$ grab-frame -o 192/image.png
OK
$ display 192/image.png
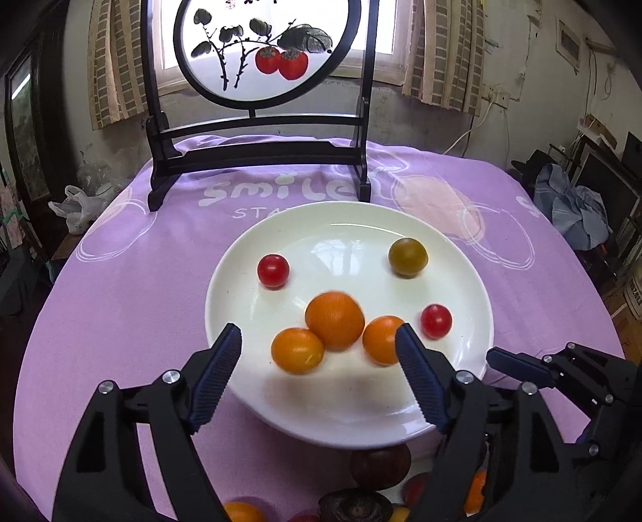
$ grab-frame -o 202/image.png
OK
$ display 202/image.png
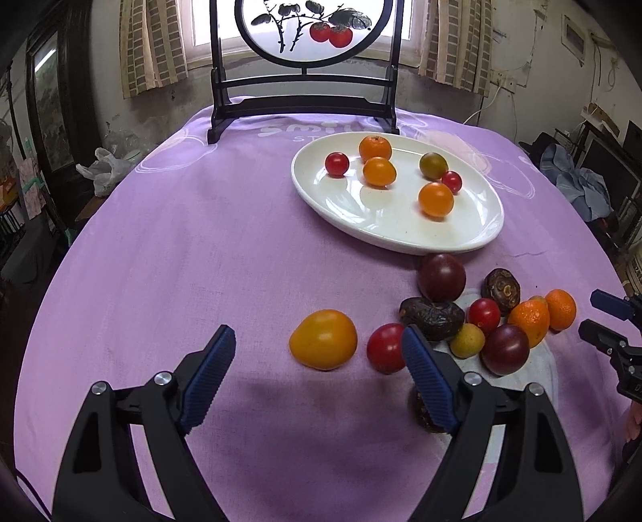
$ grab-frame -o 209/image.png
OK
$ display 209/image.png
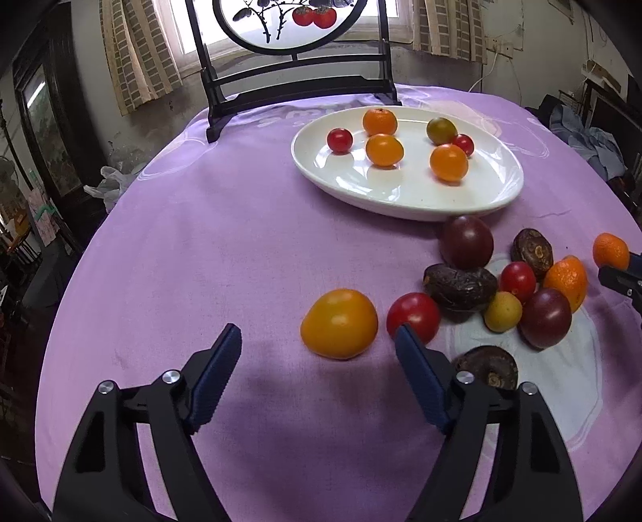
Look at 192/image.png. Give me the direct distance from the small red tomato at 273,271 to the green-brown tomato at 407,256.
~5.0 inches.

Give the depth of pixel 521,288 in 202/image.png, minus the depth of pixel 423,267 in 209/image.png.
1.2 inches.

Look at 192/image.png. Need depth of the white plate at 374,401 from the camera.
~6.3 inches.

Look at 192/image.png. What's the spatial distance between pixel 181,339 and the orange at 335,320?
~5.5 inches.

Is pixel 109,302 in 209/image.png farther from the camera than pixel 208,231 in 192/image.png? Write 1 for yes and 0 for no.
0

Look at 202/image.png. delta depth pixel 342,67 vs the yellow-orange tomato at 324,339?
~26.0 inches.

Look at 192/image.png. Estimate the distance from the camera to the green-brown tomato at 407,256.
~9.0 inches.

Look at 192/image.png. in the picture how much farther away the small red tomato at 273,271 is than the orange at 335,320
~1.9 inches.

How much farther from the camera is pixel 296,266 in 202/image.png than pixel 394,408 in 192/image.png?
2.0 inches.

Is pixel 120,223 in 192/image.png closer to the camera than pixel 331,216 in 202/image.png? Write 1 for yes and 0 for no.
0

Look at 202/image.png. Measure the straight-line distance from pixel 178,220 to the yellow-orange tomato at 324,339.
~8.1 inches.

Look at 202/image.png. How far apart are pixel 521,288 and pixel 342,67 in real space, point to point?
~41.7 inches.

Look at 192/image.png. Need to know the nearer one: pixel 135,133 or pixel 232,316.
Pixel 232,316.

